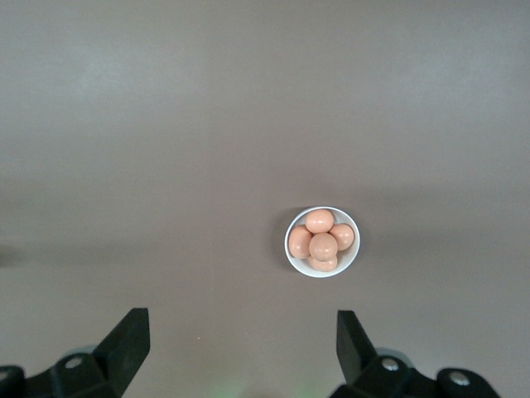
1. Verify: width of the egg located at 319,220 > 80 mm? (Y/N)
N.
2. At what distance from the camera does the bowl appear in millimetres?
522
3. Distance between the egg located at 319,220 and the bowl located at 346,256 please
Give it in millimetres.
82
